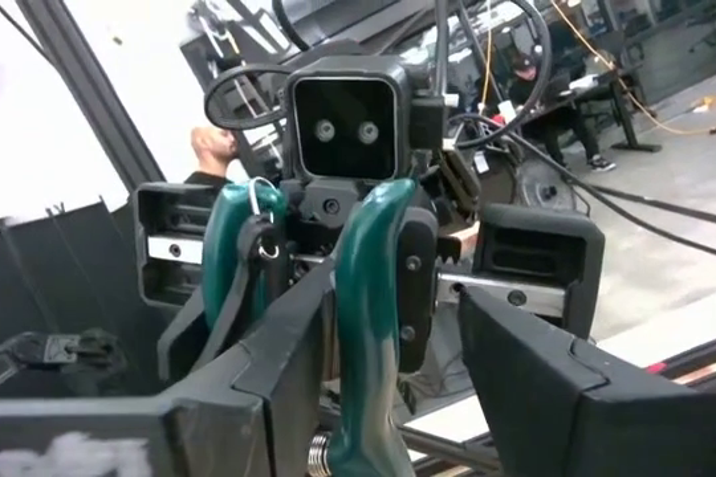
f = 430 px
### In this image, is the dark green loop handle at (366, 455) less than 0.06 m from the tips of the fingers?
yes

